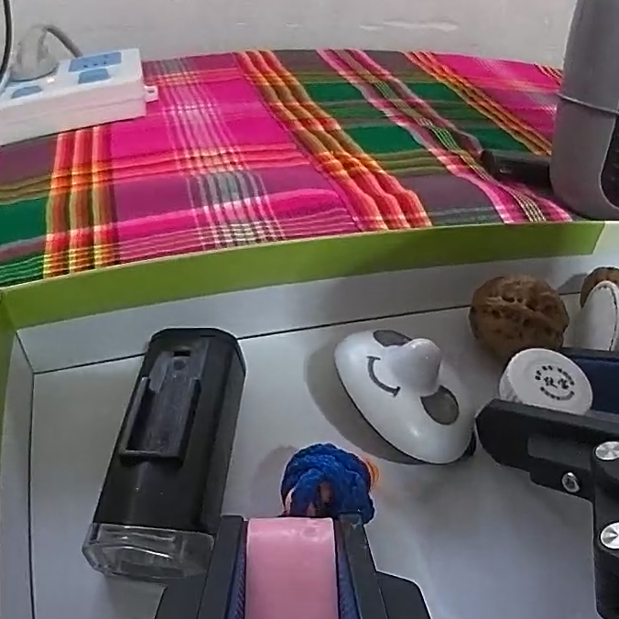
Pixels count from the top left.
If the image centre were the origin and the x-axis pointed right, would the white panda-faced dome's x value be negative or positive?
Answer:
positive
With 12 o'clock as straight ahead, which is closer to the direction of the white panda-faced dome for a viewer in front of the camera looking back at it: 3 o'clock or 9 o'clock?
Answer:
9 o'clock
